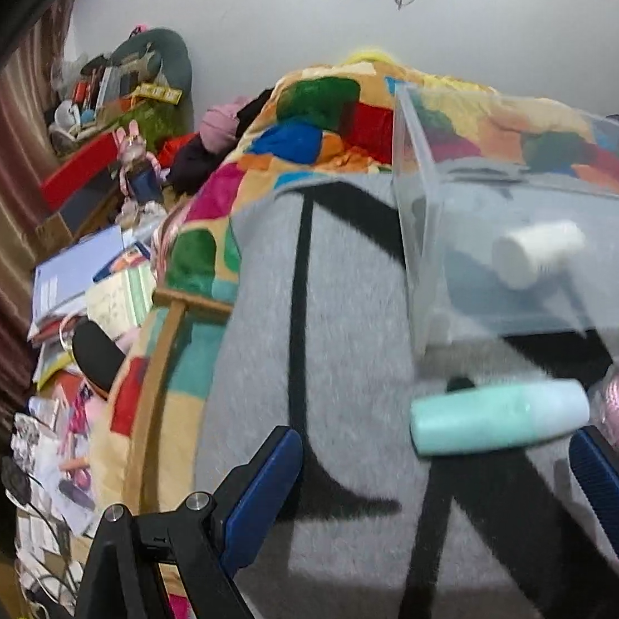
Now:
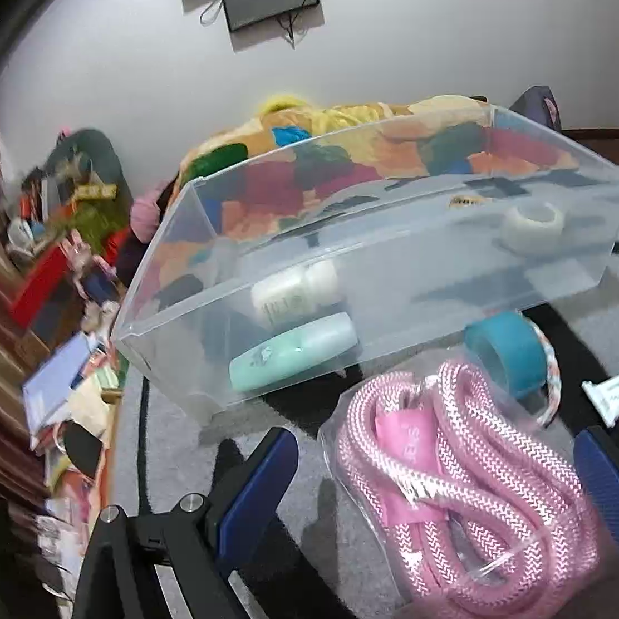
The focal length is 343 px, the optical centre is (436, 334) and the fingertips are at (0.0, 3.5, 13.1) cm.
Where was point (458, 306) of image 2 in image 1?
out of view
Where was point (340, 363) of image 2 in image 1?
[579, 324]
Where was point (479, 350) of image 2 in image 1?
out of view
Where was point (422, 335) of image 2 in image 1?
out of view
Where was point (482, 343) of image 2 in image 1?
out of view
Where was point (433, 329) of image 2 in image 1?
out of view
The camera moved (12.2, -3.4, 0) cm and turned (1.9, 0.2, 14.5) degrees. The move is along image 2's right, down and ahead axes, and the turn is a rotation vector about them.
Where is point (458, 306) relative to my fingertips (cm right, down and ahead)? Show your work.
Match in image 1: out of view, so can't triangulate
Depth by eye ≈ 16.5 cm
Right of the camera = (x − centre x) × depth ÷ focal length = (458 − 436) × 16.5 ÷ 343 = 1.1 cm
Down from the camera = (y − centre y) × depth ÷ focal length = (306 − 334) × 16.5 ÷ 343 = -1.3 cm
Offset = (right, down, depth) − fingertips = (1.1, -1.3, 16.5) − (0.0, 3.5, 13.1) = (1.1, -4.8, 3.4) cm
Between the fingers? no
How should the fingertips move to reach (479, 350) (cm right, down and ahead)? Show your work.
Match in image 1: out of view, so can't triangulate
Depth by eye ≈ 13.7 cm
Right of the camera = (x − centre x) × depth ÷ focal length = (479 − 436) × 13.7 ÷ 343 = 1.7 cm
Down from the camera = (y − centre y) × depth ÷ focal length = (350 − 334) × 13.7 ÷ 343 = 0.6 cm
Offset = (right, down, depth) − fingertips = (1.7, 0.6, 13.7) − (0.0, 3.5, 13.1) = (1.7, -2.9, 0.6) cm
Between the fingers? no
